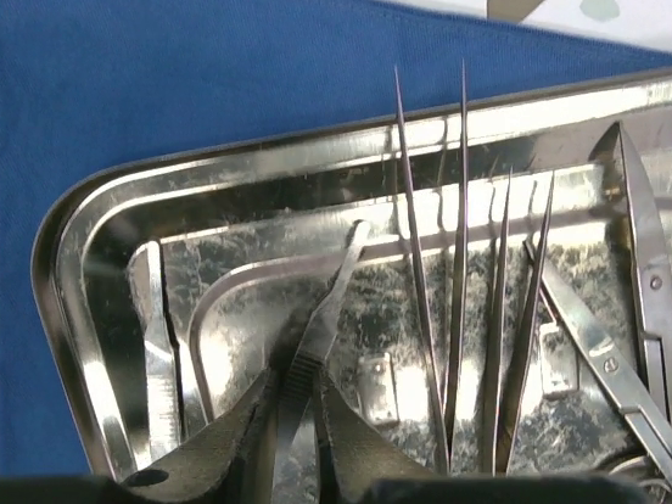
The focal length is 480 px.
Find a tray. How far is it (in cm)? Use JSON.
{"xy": [248, 219], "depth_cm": 14.0}
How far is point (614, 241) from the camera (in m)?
0.144
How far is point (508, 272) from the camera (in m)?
0.146
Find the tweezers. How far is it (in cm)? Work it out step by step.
Pixel: (651, 274)
Edges: (632, 281), (671, 277)
Span in the image = √((671 − 632)² + (281 − 277)²) = 39 px
Real span ≈ 1.2 cm
Distance from the camera = focal length × real span / span in the image = 480 × 1.2 / 39 = 14.8 cm
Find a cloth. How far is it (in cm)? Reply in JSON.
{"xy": [105, 84], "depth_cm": 13.1}
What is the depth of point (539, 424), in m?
0.158
